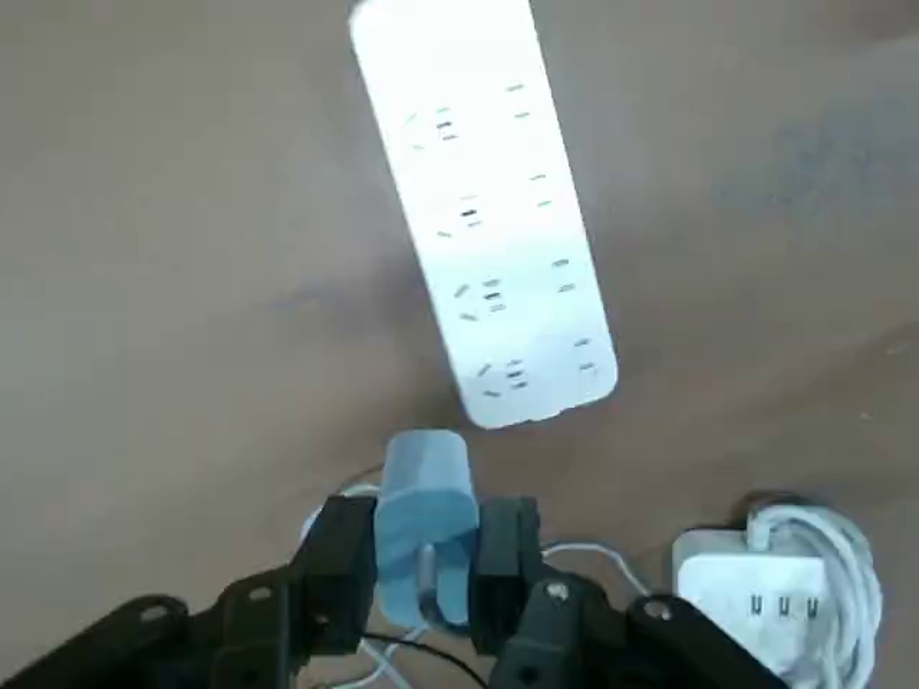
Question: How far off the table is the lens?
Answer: About 297 millimetres

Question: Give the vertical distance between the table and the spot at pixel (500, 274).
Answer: About 24 millimetres

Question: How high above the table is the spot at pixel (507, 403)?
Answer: About 24 millimetres

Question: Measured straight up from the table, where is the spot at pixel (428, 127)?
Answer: About 22 millimetres

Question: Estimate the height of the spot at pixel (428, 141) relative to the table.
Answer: About 22 millimetres

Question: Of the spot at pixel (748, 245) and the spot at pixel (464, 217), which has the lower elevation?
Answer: The spot at pixel (748, 245)

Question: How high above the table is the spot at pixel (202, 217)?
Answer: About 0 millimetres

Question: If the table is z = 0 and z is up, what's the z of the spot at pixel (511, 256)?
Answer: About 23 millimetres

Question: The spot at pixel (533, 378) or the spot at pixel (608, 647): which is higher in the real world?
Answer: The spot at pixel (608, 647)

